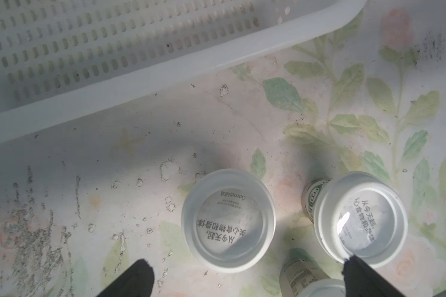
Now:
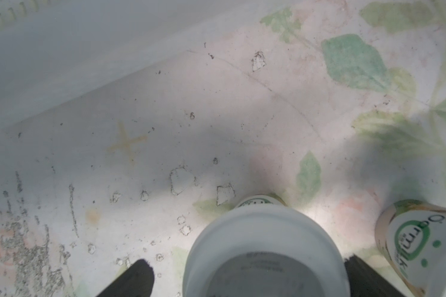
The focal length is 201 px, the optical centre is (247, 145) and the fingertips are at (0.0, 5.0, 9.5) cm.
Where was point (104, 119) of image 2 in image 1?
[111, 125]
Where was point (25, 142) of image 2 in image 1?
[41, 143]
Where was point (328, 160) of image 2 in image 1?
[270, 154]
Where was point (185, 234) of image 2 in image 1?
[171, 210]
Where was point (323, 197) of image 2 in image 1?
[267, 179]
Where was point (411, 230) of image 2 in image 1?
[314, 190]
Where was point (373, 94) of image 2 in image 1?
[294, 113]
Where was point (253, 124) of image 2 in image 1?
[220, 130]
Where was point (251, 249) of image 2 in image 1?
[223, 187]
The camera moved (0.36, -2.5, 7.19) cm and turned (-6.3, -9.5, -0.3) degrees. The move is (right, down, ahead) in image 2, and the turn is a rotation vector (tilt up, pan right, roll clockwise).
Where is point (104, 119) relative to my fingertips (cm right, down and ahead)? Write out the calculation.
Match in image 1: (111, 125)
Lens distortion: small
With the camera's turn undone = (111, 125) rotated by (6.3, 9.5, 0.3) degrees = (153, 105)
Parallax in x = 153 − 104 = 49 px
Pixels from centre = 153 − 247 = -94 px
Depth = (focal length × move right − pixels from centre × move ahead) ÷ parallax = (201 × 0.36 − (-94) × 7.19) ÷ 49 = (72.36 − (-675.86)) ÷ 49 = 748.22 ÷ 49 = 15.3 cm
Right of the camera = (x − centre x) × depth ÷ focal length = (104 − 247) × 15.3 ÷ 201 = -10.9 cm
Down from the camera = (y − centre y) × depth ÷ focal length = (119 − 145) × 15.3 ÷ 201 = -2.0 cm
From the fingertips = (right, down, depth) − fingertips = (-10.9, -2.0, 15.3) − (0.0, 5.0, 9.5) = (-10.9, -7.0, 5.8) cm
Between the fingers? no
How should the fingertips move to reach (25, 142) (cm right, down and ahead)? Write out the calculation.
Match in image 1: (41, 143)
Lens distortion: small
With the camera's turn undone = (41, 143) rotated by (6.3, 9.5, 0.3) degrees = (99, 122)
Parallax in x = 99 − 25 = 74 px
Pixels from centre = 99 − 247 = -148 px
Depth = (focal length × move right − pixels from centre × move ahead) ÷ parallax = (201 × 0.36 − (-148) × 7.19) ÷ 74 = (72.36 − (-1064.12)) ÷ 74 = 1136.48 ÷ 74 = 15.4 cm
Right of the camera = (x − centre x) × depth ÷ focal length = (25 − 247) × 15.4 ÷ 201 = -17.0 cm
Down from the camera = (y − centre y) × depth ÷ focal length = (142 − 145) × 15.4 ÷ 201 = -0.2 cm
From the fingertips = (right, down, depth) − fingertips = (-17.0, -0.2, 15.4) − (0.0, 5.0, 9.5) = (-17.0, -5.2, 5.9) cm
Between the fingers? no
